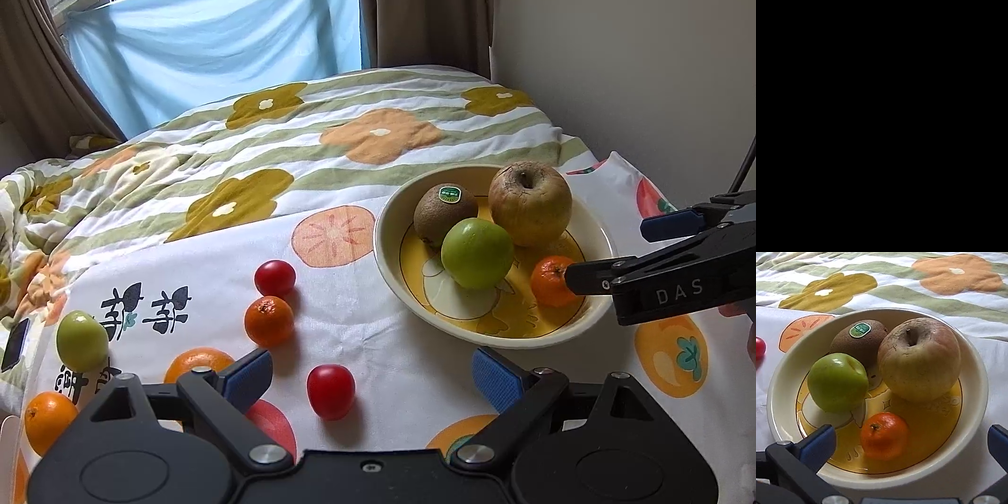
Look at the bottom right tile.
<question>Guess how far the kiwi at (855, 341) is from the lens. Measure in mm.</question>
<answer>244 millimetres.</answer>
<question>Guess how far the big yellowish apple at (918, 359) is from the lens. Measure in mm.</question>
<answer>194 millimetres.</answer>
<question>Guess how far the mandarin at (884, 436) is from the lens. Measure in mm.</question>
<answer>176 millimetres.</answer>
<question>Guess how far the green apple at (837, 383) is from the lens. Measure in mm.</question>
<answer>202 millimetres.</answer>
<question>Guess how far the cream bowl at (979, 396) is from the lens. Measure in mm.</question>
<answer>206 millimetres.</answer>
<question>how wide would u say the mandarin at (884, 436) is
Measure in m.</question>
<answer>0.036 metres.</answer>
